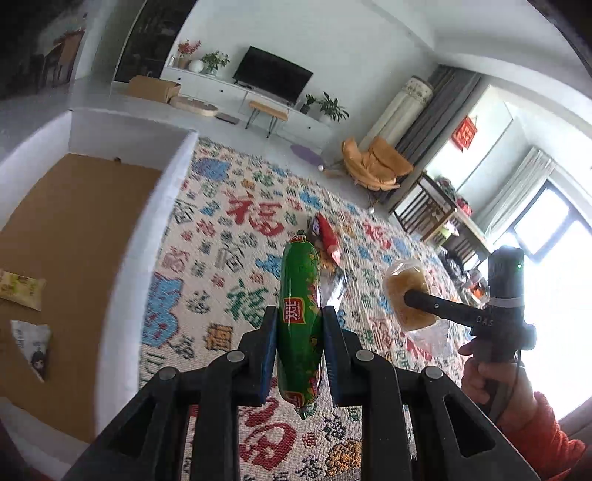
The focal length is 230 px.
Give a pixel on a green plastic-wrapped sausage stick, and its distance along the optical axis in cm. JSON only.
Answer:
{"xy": [298, 311], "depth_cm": 11.2}

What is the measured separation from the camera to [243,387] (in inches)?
2.60

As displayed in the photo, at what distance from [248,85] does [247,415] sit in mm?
3053

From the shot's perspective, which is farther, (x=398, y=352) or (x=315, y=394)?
(x=398, y=352)

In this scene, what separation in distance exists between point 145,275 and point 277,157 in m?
2.080

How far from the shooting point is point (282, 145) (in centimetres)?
235.9

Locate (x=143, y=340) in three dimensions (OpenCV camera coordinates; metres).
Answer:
(-0.166, 0.091, 0.189)

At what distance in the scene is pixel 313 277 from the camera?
12.6 cm

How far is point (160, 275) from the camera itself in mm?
250

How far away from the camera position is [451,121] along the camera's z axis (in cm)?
186.5

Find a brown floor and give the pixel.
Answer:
(74, 237)

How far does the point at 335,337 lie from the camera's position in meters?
0.093

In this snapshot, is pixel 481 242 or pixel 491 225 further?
pixel 491 225

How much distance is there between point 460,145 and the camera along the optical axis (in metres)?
1.953

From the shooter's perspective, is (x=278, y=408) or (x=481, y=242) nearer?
(x=278, y=408)

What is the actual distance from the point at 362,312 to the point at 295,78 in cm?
282.2

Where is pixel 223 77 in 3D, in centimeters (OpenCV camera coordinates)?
(-91.9, -215.0, 203.2)

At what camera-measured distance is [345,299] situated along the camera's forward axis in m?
0.402

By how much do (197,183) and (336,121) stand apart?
275.2 cm
